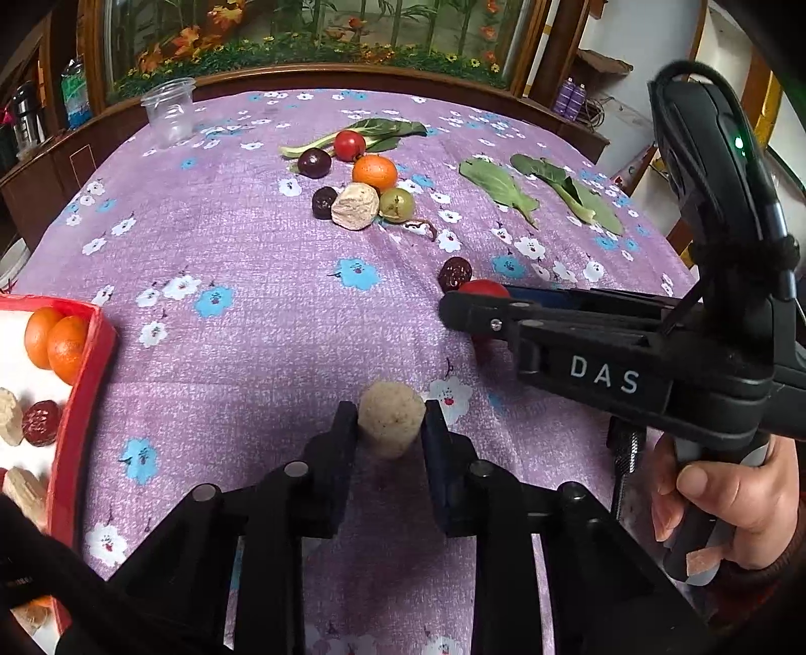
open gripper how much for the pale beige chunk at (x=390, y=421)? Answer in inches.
0.9 inches
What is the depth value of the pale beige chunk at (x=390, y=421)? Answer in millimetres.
106 millimetres
